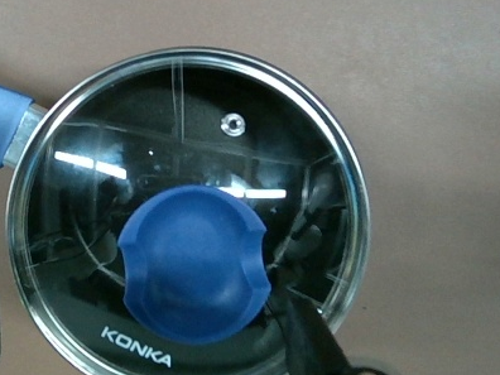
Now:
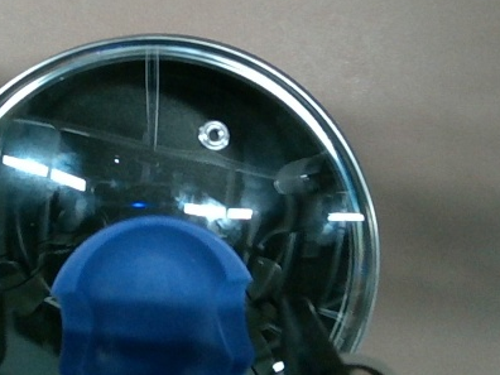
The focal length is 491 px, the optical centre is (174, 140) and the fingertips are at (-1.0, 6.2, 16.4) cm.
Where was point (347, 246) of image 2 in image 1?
[346, 217]
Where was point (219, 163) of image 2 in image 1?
[236, 152]
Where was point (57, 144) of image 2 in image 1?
[100, 140]
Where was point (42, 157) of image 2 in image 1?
[89, 151]
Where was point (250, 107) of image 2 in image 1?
[261, 102]
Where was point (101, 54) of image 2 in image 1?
[142, 65]
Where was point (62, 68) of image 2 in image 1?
[110, 78]
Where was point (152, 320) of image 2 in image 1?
[192, 261]
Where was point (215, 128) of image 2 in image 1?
[233, 119]
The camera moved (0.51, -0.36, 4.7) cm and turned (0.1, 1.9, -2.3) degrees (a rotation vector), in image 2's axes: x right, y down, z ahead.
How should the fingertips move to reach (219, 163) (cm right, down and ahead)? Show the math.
Match in image 1: (236, 152)
Lens distortion: small
Corrected for the turn = (236, 152) rotated by (-0.1, -1.9, 2.3) degrees = (219, 155)
Shift in y = 155 - 163 = -8 px, too small to triangulate
Depth ≈ 17.9 cm
Right of the camera = (x - centre x) * depth / focal length = (219 - 174) * 17.9 / 491 = 1.6 cm
Down from the camera = (y - centre y) * depth / focal length = (163 - 140) * 17.9 / 491 = 0.8 cm
From the fingertips = (right, down, depth) - fingertips = (1.6, 0.8, 17.9) - (-1.0, 6.2, 16.4) = (2.6, -5.4, 1.5) cm
Between the fingers? no
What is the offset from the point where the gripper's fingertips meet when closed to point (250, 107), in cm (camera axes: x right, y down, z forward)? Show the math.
Match in image 1: (261, 102)
Lens distortion: small
Corrected for the turn = (261, 102) rotated by (-0.1, -1.9, 2.3) degrees = (246, 106)
Shift in x = 246 - 250 = -4 px, too small to triangulate
Depth ≈ 17.7 cm
Right of the camera = (x - centre x) * depth / focal length = (250 - 174) * 17.7 / 491 = 2.7 cm
Down from the camera = (y - centre y) * depth / focal length = (107 - 140) * 17.7 / 491 = -1.2 cm
From the fingertips = (right, down, depth) - fingertips = (2.7, -1.2, 17.7) - (-1.0, 6.2, 16.4) = (3.7, -7.4, 1.3) cm
Between the fingers? no
